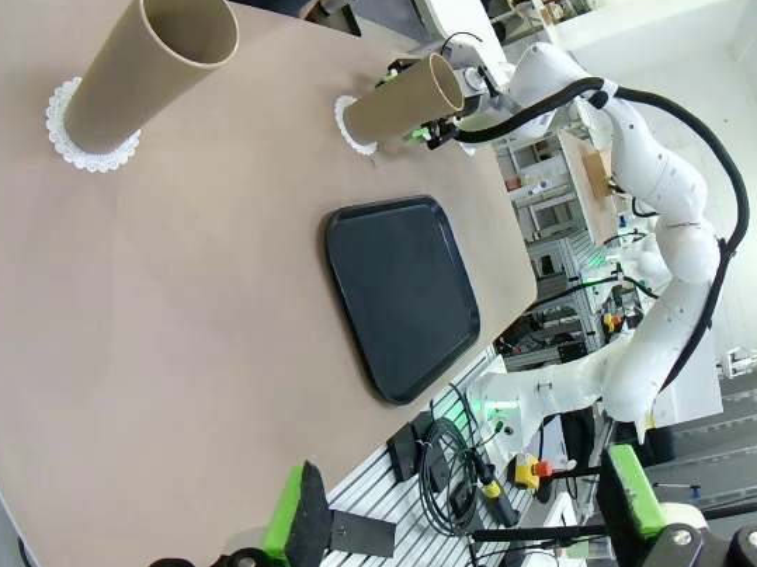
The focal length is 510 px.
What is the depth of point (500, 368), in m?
1.301
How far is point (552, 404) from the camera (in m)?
1.117
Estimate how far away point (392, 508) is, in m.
0.825
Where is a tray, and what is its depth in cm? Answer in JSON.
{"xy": [402, 296], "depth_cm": 71.8}
